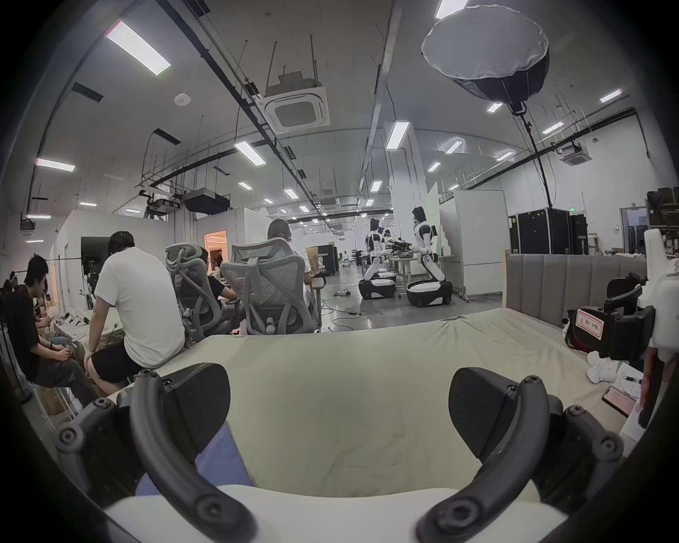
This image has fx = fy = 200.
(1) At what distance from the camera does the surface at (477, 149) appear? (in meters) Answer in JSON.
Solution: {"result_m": 5.43}
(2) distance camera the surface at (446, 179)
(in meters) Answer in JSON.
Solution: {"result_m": 6.37}
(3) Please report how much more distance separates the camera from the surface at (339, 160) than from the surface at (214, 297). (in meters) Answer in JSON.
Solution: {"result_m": 5.31}
